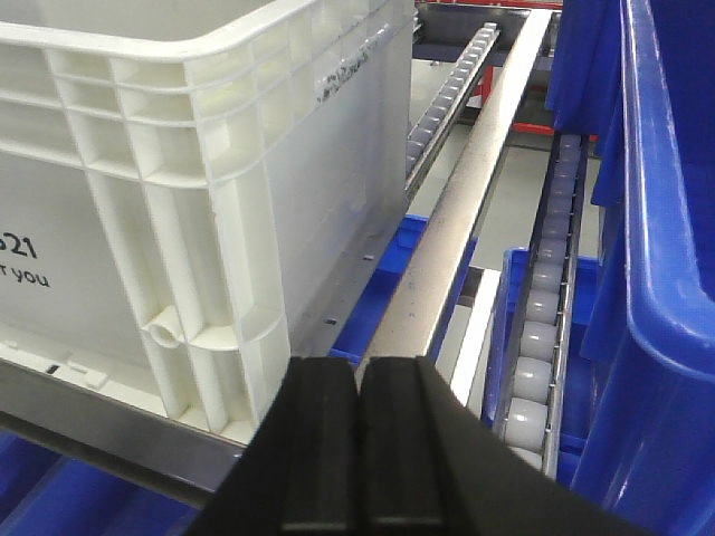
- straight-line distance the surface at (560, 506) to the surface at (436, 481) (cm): 1.7
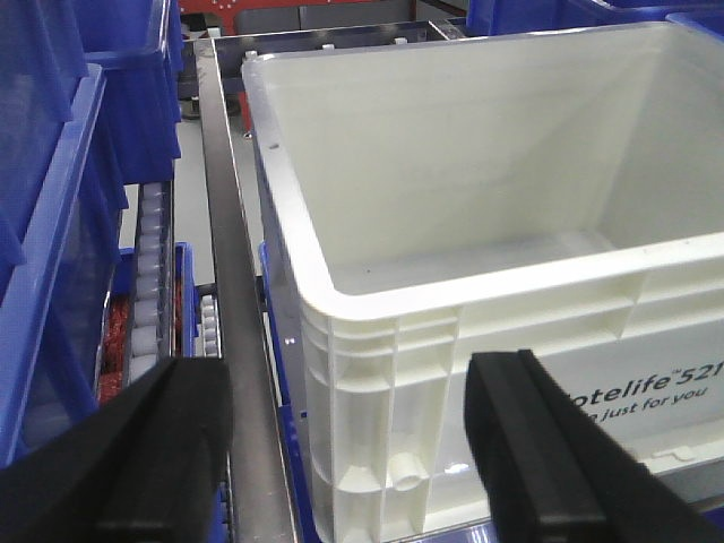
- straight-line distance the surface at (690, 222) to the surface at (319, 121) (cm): 33.8
